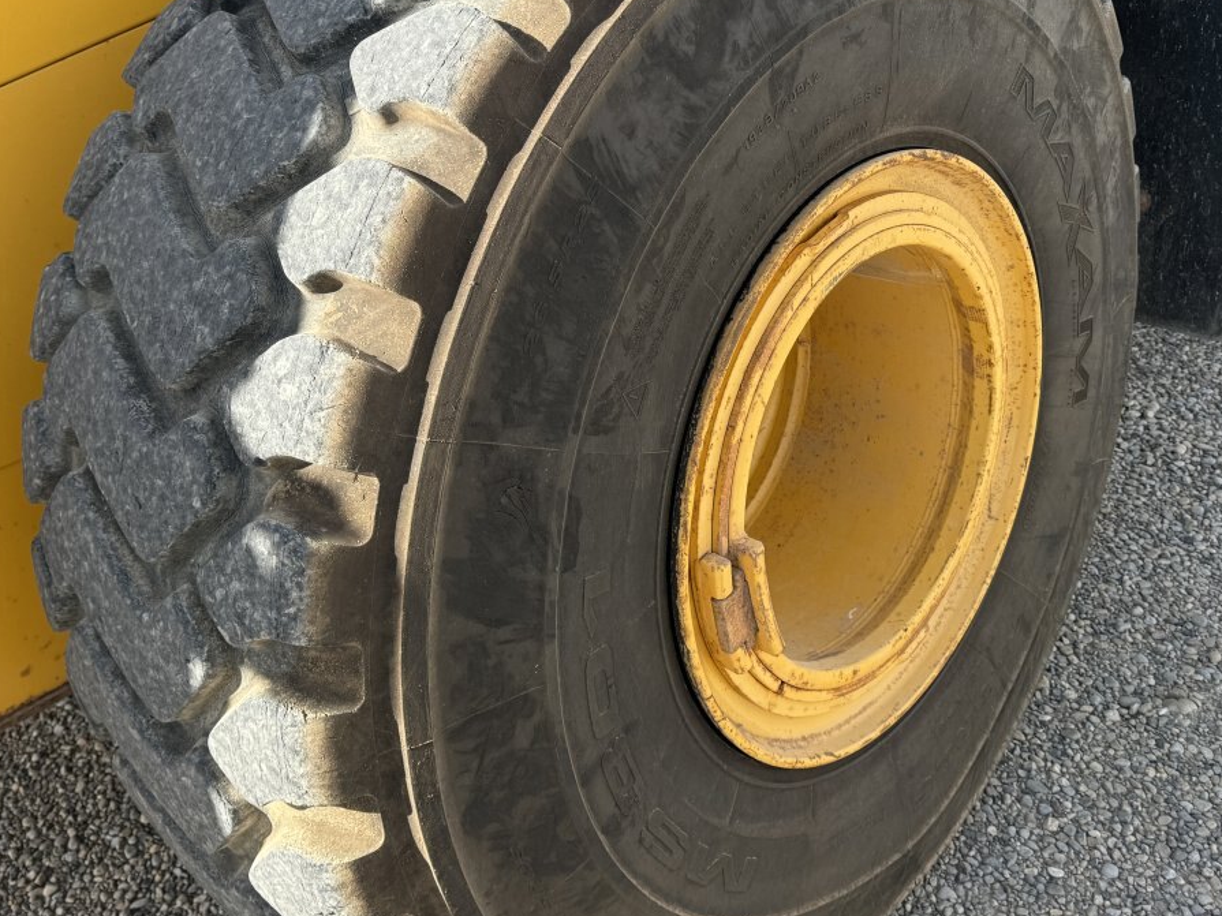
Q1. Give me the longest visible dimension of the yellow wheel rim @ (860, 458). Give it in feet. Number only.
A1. 2.3

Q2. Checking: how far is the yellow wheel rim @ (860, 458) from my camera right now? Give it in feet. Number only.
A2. 7.6

